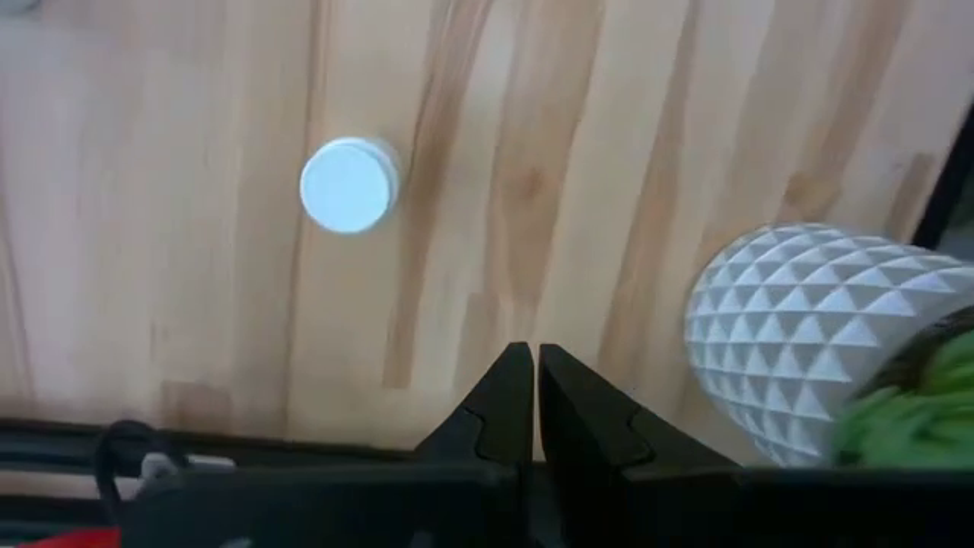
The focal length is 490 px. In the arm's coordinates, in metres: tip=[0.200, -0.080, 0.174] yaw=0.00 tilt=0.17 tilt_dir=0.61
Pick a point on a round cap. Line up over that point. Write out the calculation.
Round cap: pixel (350, 175)
Where the gripper would land: (466, 234)
Gap right in the picture ~ -0.053 m
Gap up in the picture ~ 0.037 m
Picture right, in the arm's axes = (cos(yaw), sin(yaw)) = (cos(0.00), sin(0.00)) = (1.000, 0.000)
Picture up, in the arm's axes = (-sin(yaw), cos(yaw)) = (0.000, 1.000)
Move = gap right * picture right + gap up * picture up = -0.053 * (1.000, 0.000) + 0.037 * (0.000, 1.000) = (-0.053, 0.037) m
Goal = tip + move = (0.200, -0.080) + (-0.053, 0.037) = (0.147, -0.043) m
Length of the move = sqrt((-0.053)**2 + 0.037**2) = 0.065 m
Already lined up (within 0.02 m)? 0.065 >= 0.02, so no
